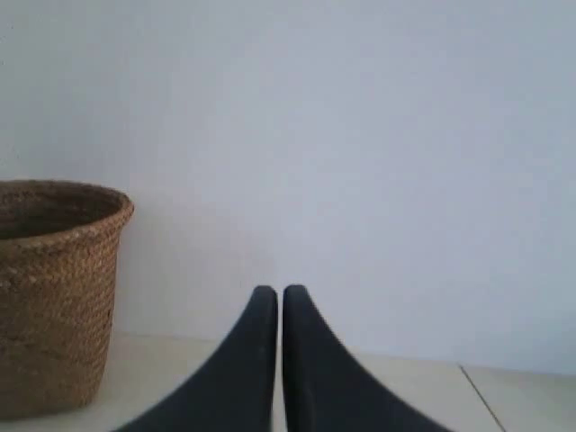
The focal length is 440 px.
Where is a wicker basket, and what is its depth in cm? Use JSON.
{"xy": [47, 346], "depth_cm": 49.7}
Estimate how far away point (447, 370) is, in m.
0.728
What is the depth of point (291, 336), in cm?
9.2
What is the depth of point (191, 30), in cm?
58.5
